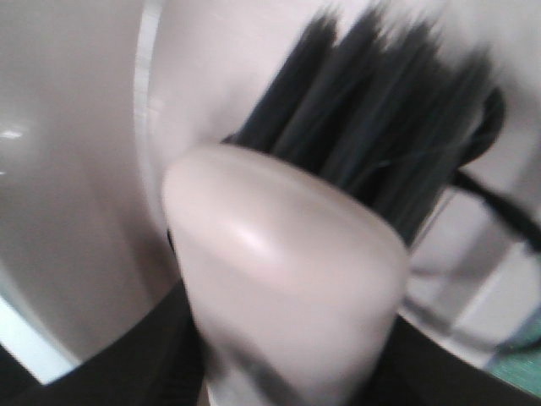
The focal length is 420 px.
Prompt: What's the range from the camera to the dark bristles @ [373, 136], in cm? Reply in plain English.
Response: The camera is 10.5 cm from the dark bristles @ [373, 136].

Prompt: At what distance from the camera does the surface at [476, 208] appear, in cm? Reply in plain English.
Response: 13.8 cm or so.

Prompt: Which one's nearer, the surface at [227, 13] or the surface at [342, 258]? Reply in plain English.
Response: Pretty sure it's the surface at [342, 258].

